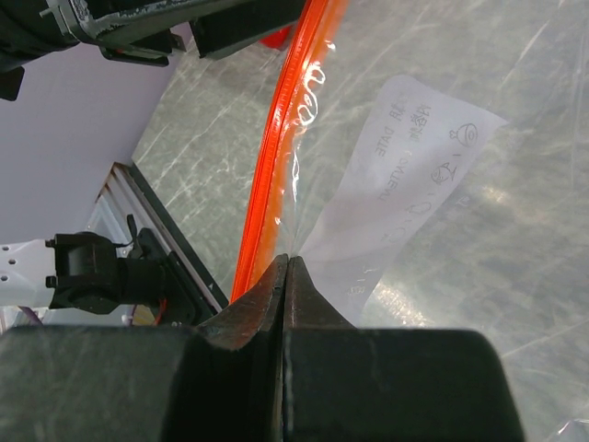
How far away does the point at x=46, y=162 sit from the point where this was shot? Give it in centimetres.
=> Maybe 61.5cm.
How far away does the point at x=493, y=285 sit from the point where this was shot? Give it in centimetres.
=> Maybe 26.7cm.
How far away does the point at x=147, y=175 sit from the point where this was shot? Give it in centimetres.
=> Maybe 61.6cm.
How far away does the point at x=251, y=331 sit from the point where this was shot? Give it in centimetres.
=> Maybe 7.4cm.
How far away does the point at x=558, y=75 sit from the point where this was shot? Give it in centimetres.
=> Maybe 26.7cm.
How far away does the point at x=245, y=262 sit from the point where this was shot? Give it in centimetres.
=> Maybe 15.2cm.
